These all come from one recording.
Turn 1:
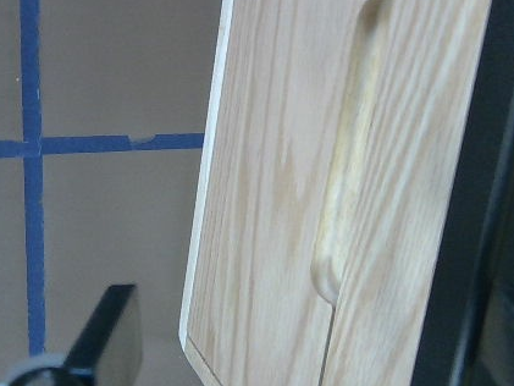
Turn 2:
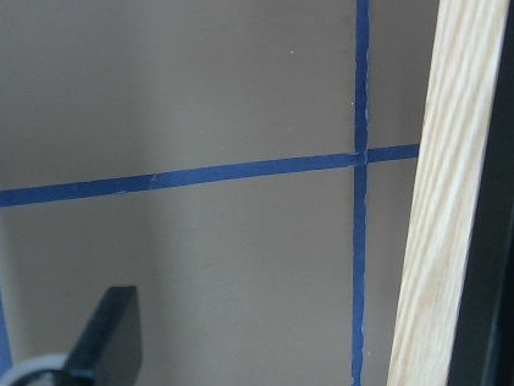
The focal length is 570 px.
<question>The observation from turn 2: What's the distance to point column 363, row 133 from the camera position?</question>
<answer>It's 38.1 cm away.</answer>
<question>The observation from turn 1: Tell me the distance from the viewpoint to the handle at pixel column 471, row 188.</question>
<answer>Its depth is about 13.2 cm.</answer>
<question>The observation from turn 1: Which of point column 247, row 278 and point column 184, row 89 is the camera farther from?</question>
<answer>Point column 184, row 89 is farther.</answer>
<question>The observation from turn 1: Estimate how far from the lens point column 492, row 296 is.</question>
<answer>13.4 cm or so.</answer>
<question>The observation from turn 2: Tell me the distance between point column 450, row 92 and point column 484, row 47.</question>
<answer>I get 2.0 cm.</answer>
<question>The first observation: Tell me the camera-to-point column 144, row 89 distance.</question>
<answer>It's 33.9 cm away.</answer>
